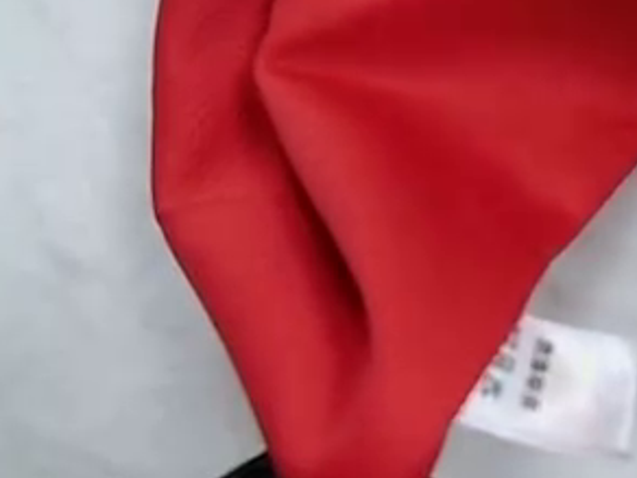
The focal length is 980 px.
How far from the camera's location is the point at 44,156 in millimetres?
189

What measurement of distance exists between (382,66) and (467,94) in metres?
0.013

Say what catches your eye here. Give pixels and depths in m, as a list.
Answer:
- little white tag (553,385): 0.152 m

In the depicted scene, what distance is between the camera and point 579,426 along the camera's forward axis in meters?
0.151

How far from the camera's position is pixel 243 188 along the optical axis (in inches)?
5.80

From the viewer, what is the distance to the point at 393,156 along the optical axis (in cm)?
13.7

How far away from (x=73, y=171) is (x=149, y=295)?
1.08 inches

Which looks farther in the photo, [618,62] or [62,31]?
[62,31]

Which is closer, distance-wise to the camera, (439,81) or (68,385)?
(439,81)

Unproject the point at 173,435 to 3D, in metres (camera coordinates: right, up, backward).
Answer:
(-0.026, -0.035, -0.177)

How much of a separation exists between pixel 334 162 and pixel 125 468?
0.256 ft

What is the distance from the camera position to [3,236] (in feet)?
0.628

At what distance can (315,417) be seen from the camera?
12.6cm

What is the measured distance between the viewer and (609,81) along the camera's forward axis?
0.138m

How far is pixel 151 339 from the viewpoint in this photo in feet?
0.589

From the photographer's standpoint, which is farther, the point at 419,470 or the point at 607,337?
the point at 607,337

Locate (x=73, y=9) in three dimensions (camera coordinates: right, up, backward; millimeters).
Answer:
(-44, 41, -187)
